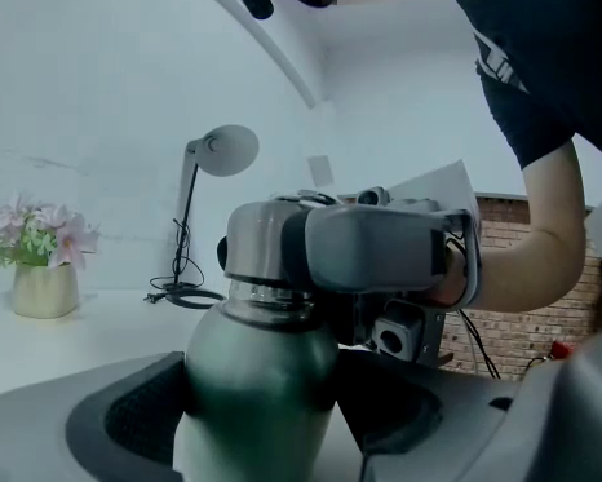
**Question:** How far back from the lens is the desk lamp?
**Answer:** 42.6 centimetres

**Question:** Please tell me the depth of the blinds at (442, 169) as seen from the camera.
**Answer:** I can't tell, because I don't see any blinds.

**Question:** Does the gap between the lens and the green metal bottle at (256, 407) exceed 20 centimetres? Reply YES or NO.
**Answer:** NO

